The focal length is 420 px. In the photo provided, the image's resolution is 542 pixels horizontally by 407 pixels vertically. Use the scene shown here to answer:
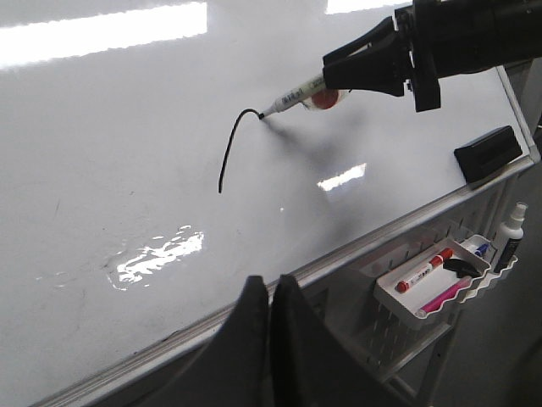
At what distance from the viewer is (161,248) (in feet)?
1.152

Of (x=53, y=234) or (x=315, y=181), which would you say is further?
(x=315, y=181)

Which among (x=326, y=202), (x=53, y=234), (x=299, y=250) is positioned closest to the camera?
(x=53, y=234)

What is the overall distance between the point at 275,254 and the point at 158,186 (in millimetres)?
130

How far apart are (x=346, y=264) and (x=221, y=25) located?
0.281m

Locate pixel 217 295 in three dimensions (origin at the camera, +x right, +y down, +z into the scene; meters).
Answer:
(-0.048, 0.095, 0.366)

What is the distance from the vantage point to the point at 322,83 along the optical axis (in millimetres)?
387

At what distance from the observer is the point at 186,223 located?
14.45 inches

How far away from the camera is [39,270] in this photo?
0.993 ft

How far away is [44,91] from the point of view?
329mm

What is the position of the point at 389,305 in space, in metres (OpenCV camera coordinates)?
(0.166, 0.168, 0.594)

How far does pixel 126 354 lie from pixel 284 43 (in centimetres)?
34.8

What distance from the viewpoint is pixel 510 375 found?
1.324m

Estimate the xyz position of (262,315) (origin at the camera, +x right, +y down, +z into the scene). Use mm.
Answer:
(-2, 27, 89)

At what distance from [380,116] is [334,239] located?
0.181 meters

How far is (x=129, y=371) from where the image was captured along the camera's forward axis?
317 mm

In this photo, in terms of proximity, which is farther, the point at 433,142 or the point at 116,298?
the point at 433,142

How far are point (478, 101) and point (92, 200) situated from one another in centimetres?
57.9

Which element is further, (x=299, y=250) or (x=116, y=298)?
(x=299, y=250)

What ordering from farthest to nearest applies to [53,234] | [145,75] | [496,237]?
[496,237], [145,75], [53,234]

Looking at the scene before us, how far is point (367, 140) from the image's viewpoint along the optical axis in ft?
1.672

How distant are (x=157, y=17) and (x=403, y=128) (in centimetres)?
32.9

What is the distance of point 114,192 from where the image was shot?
13.43 inches
